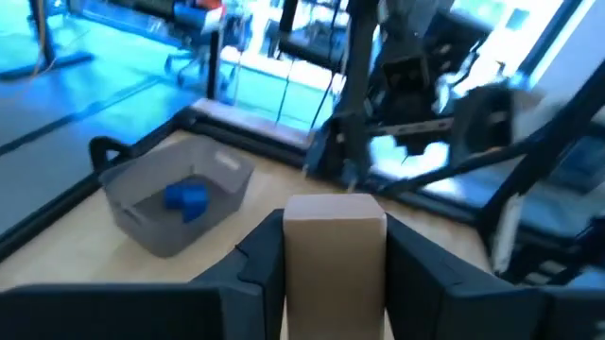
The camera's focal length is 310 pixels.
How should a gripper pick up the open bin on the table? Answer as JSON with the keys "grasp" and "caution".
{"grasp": "pinch one of the bin's side walls at the rim", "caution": "keep the bin level so its contents don't fall out"}
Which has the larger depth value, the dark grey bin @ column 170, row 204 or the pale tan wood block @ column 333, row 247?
the dark grey bin
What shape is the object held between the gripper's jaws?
A rectangular block
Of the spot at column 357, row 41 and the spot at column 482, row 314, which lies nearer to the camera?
the spot at column 482, row 314
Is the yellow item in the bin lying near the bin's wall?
The item in the bin is blue, not yellow.
